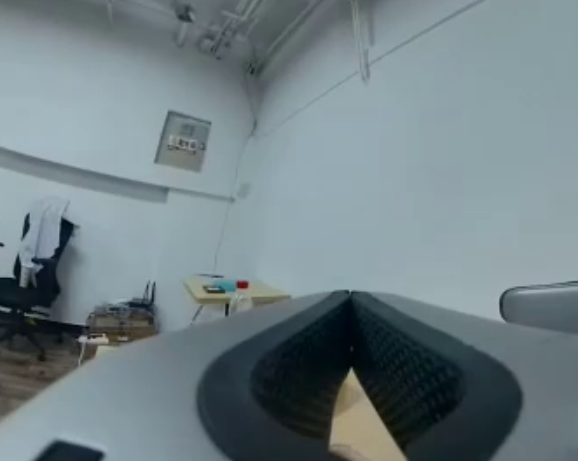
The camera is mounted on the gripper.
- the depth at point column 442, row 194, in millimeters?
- Somewhere near 908 millimeters.
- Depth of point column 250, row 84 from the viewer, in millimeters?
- Around 2824 millimeters.
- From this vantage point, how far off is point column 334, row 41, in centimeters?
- Roughly 163.3 centimeters.
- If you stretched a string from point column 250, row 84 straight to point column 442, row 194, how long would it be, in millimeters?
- I'd say 2706 millimeters.
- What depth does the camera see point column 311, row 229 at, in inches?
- 66.5 inches from the camera.
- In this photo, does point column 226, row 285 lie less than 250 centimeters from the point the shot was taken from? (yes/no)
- Yes.
